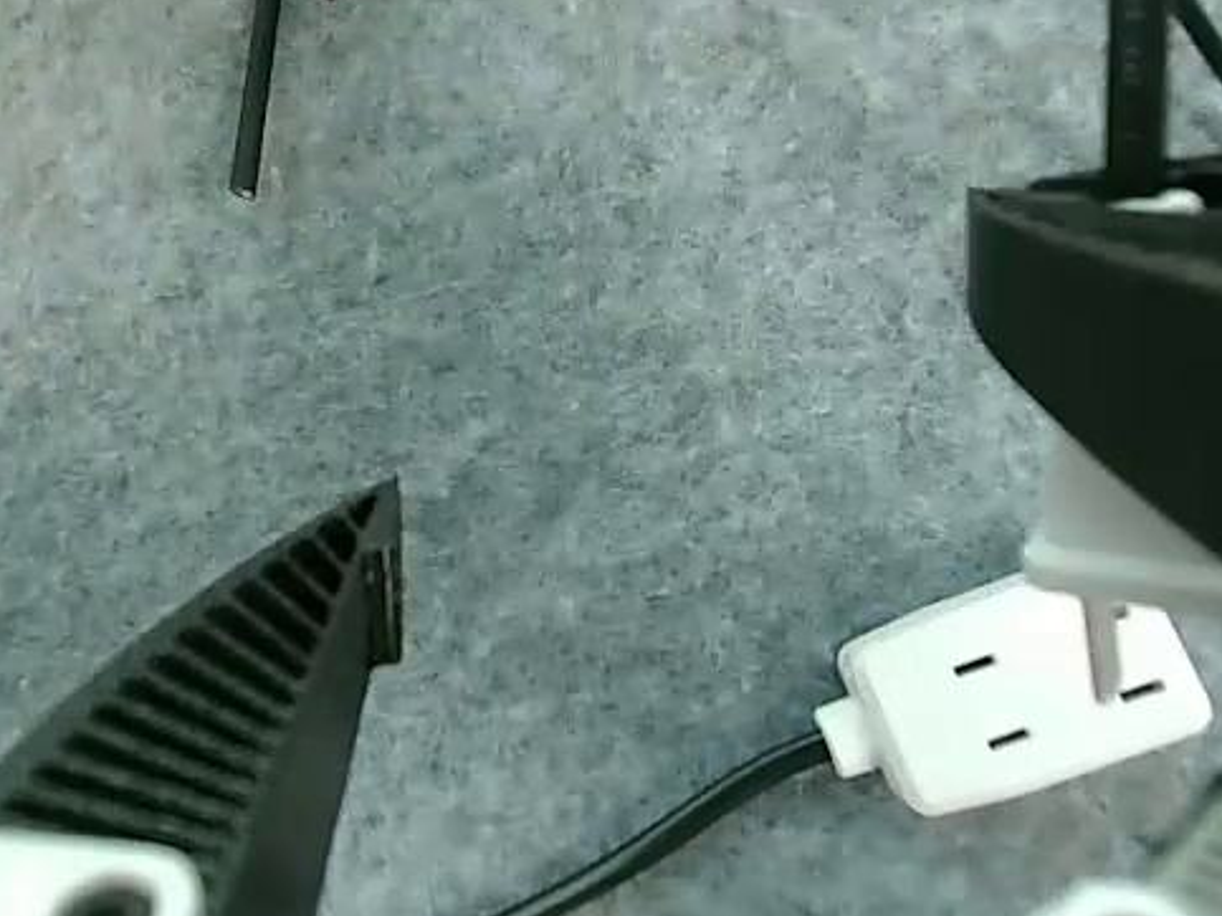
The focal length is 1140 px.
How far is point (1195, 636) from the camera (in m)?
0.194
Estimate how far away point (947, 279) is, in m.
0.211
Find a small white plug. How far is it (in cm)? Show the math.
Location: (972, 704)
Opposite edges: (831, 753), (1174, 630)
Span in the image = sqrt((1174 - 831)^2 + (753 - 630)^2) = 364 px
Real span ≈ 5.6 cm
Distance = focal length * real span / span in the image = 1140 * 5.6 / 364 = 17.5 cm
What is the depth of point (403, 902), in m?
0.203
